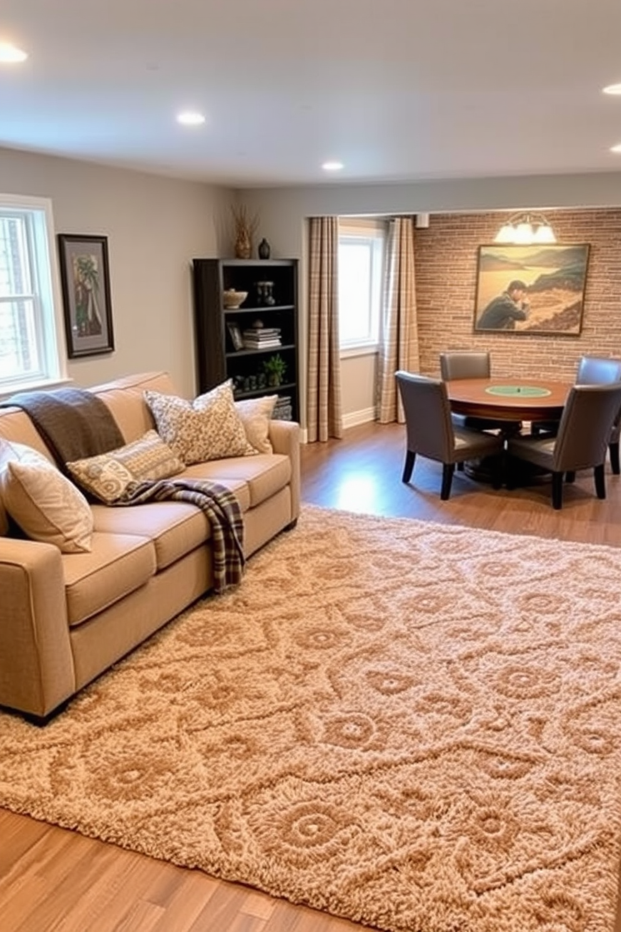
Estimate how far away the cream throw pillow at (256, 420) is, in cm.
427.3
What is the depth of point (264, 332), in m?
6.324
